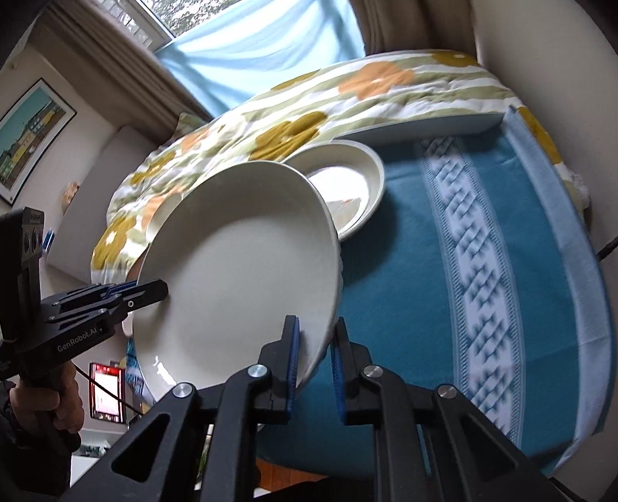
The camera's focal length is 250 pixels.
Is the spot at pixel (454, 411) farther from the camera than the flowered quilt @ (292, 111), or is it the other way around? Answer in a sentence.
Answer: The flowered quilt @ (292, 111) is the more distant one.
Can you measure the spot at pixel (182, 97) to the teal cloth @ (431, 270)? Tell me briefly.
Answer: approx 170.2 centimeters
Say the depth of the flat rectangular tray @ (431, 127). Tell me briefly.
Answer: 25.9 centimeters from the camera.
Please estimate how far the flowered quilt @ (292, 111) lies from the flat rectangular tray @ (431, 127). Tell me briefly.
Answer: approx 69.6 centimeters
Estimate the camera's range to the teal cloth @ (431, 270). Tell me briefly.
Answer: Approximately 21.0 centimeters.
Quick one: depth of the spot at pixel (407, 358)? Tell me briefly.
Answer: Roughly 18.3 centimeters.
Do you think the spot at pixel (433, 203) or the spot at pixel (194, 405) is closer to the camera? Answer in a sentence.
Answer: The spot at pixel (194, 405) is closest.
